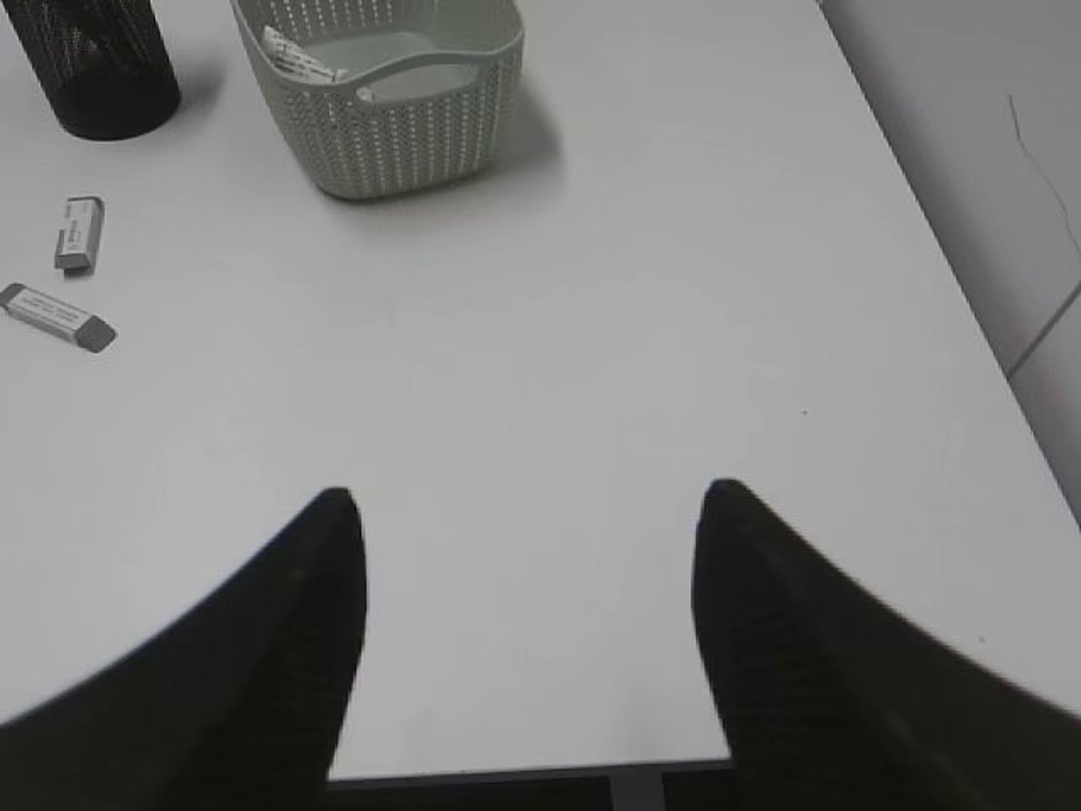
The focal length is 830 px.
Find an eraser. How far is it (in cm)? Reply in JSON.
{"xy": [85, 212], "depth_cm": 47.3}
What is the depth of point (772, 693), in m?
0.09
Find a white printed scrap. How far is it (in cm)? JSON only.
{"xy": [287, 54], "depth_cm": 51.9}
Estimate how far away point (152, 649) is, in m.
0.08
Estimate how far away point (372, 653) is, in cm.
33.4
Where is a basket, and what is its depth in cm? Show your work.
Location: (414, 119)
Edges: (266, 99), (512, 99)
Size in pixels = 512 - 266 = 246 px
True size: about 13.6 cm
Depth = focal length * true size / size in pixels = 830 * 13.6 / 246 = 45.9 cm
